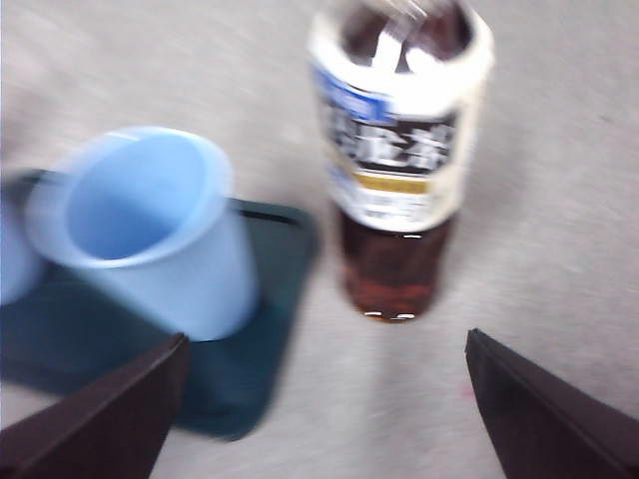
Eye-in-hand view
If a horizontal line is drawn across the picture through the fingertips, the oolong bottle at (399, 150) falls above it.
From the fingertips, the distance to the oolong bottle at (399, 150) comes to 0.07 m.
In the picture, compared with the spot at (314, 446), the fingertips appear higher.
